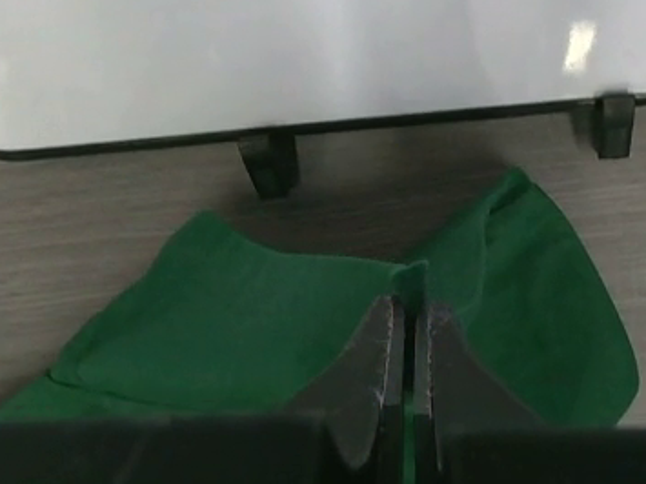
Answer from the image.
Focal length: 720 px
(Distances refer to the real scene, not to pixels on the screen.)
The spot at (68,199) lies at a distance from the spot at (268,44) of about 5 inches.
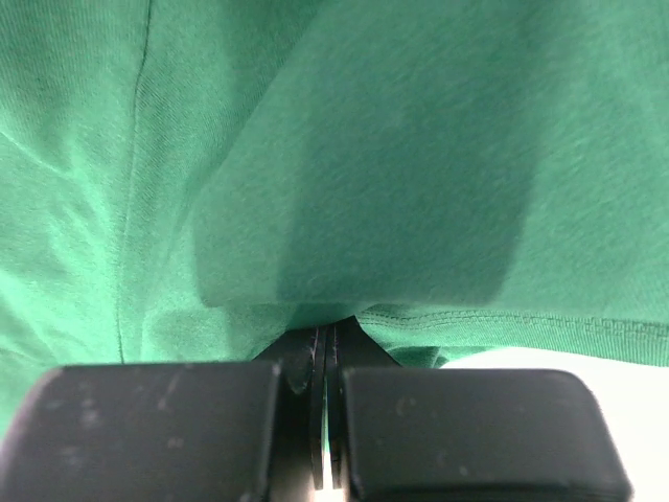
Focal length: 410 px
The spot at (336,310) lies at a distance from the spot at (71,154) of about 3 inches.
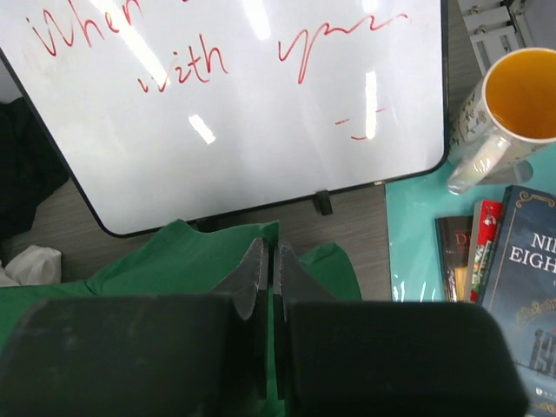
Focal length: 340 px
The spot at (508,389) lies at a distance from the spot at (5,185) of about 22 inches.
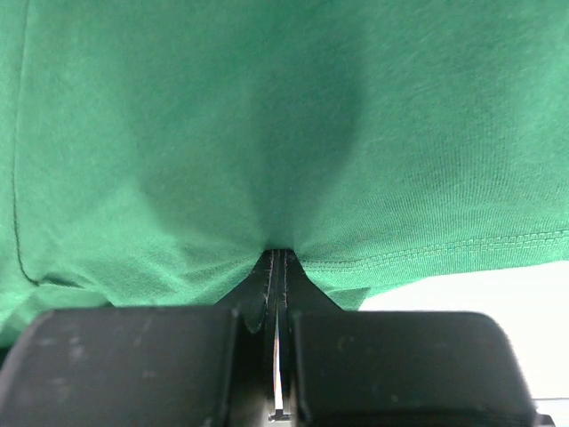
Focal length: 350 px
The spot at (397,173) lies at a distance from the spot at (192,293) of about 4 inches.
